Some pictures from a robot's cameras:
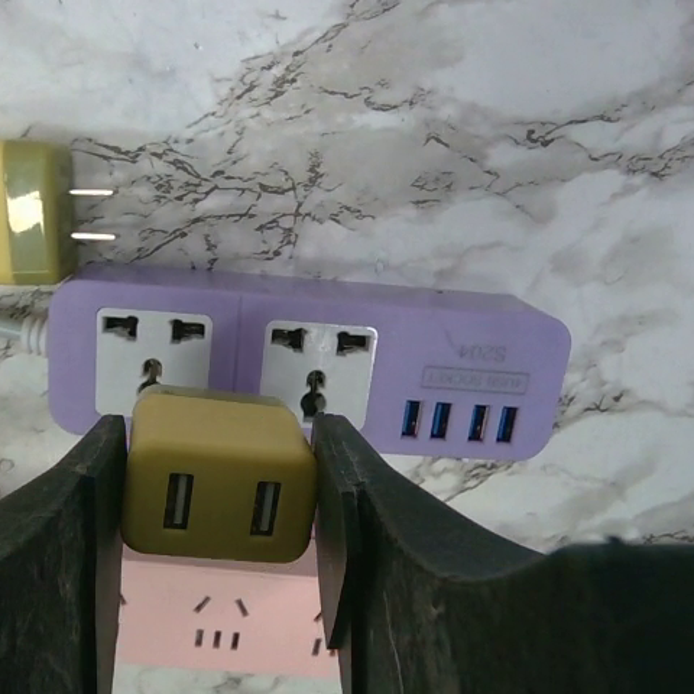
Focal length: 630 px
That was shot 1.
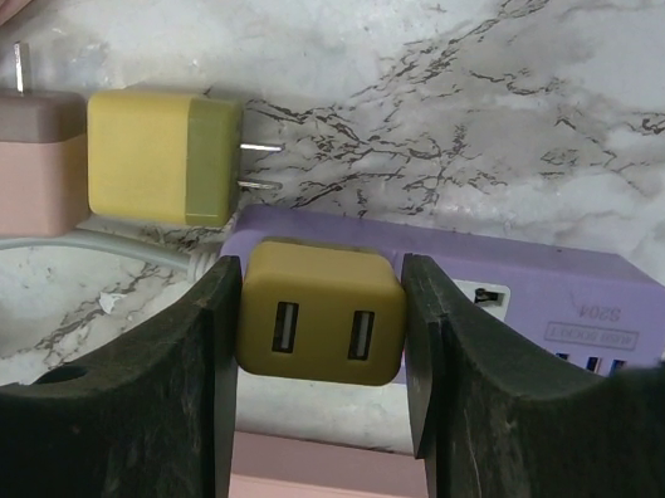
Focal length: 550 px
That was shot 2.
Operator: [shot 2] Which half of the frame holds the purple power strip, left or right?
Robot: Right
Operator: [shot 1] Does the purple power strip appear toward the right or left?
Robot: Right
